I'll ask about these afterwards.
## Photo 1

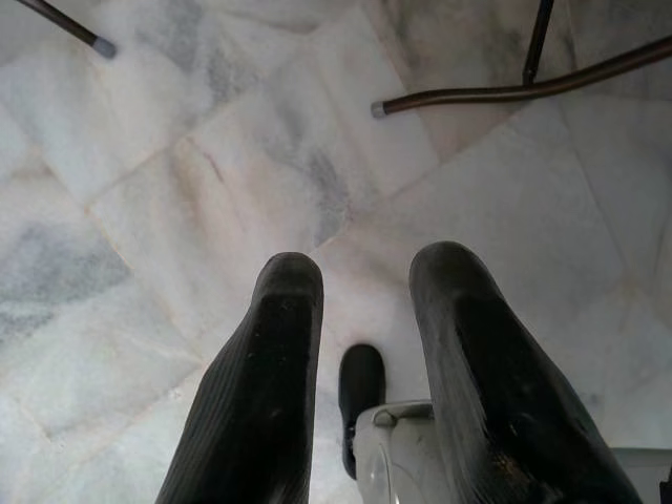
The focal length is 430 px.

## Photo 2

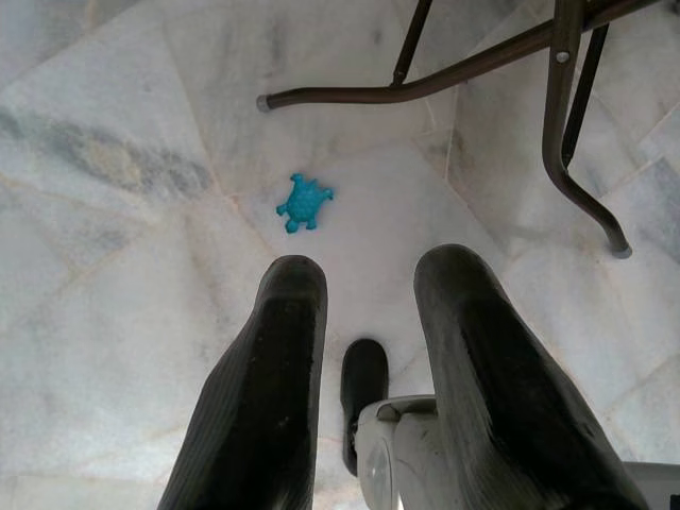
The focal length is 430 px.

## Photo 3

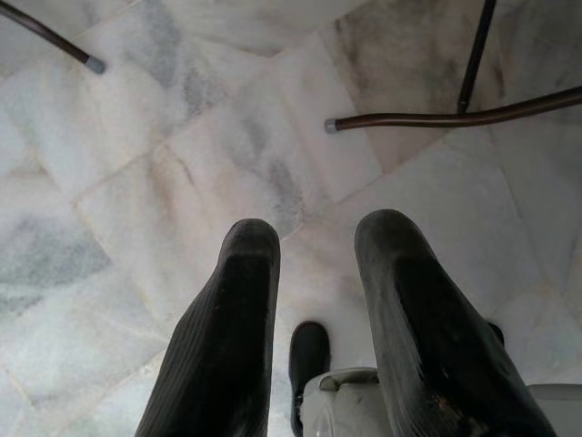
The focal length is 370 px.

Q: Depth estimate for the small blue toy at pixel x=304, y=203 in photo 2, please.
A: 664 mm
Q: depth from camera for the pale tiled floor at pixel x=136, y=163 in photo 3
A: 685 mm
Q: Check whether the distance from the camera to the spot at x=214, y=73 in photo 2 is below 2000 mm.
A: yes
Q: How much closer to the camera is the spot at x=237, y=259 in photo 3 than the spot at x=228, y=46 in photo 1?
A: 631 mm
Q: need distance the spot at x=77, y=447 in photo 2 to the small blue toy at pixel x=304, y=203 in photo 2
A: 485 mm
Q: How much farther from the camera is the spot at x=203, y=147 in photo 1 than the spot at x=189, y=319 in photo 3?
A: 625 mm
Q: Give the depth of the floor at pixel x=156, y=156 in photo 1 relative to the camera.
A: 687 mm
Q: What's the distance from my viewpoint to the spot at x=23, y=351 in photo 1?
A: 655 mm
